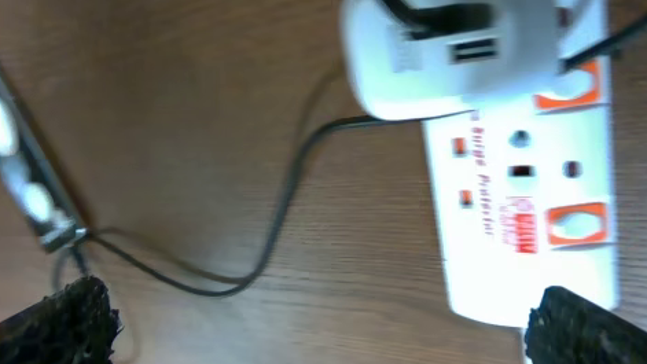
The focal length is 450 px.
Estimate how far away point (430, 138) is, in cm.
18.4
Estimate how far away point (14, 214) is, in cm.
42.0
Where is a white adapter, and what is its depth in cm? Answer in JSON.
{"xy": [423, 78], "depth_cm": 14.4}
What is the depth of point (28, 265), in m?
0.44
